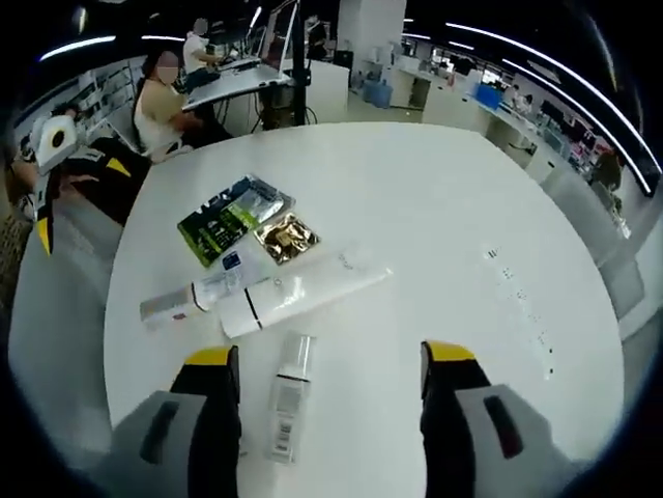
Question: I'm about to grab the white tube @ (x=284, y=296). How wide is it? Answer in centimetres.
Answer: 4.7

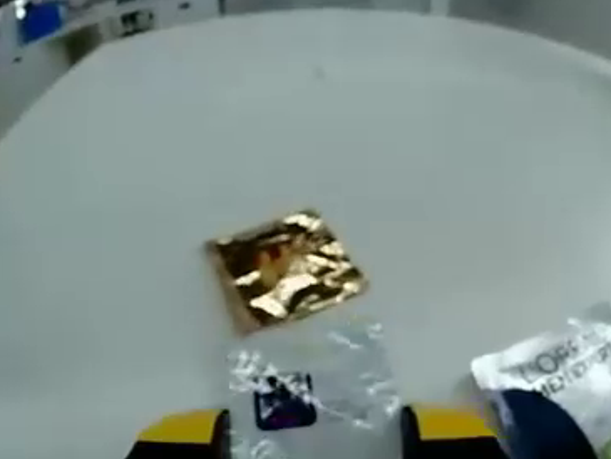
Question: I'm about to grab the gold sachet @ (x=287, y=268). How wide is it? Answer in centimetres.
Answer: 6.2

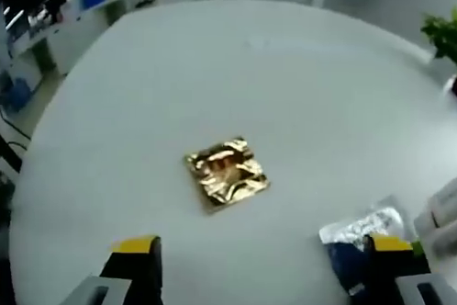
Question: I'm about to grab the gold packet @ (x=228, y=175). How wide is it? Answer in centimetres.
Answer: 5.8

